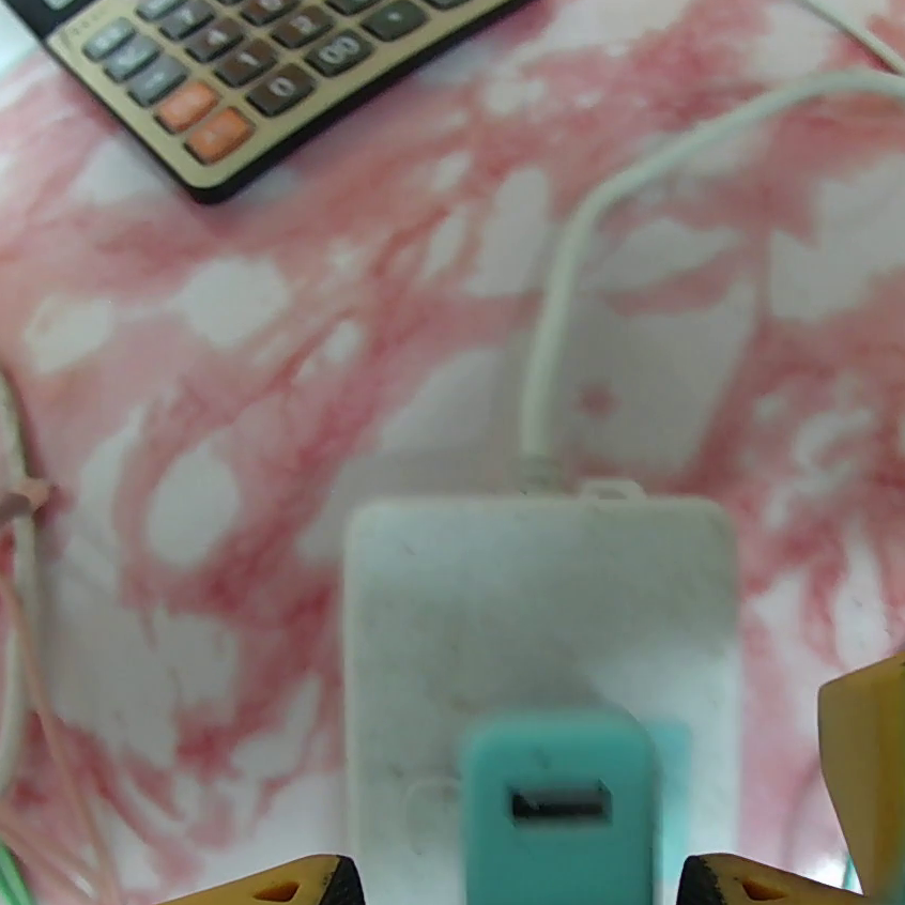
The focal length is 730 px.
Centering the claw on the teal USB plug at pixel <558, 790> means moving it 11 mm to the right and 9 mm up.
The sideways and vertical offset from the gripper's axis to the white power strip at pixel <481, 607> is 1 mm to the right and 8 mm up.
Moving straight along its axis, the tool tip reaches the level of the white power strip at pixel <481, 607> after 53 mm.
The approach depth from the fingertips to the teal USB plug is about 6 mm.
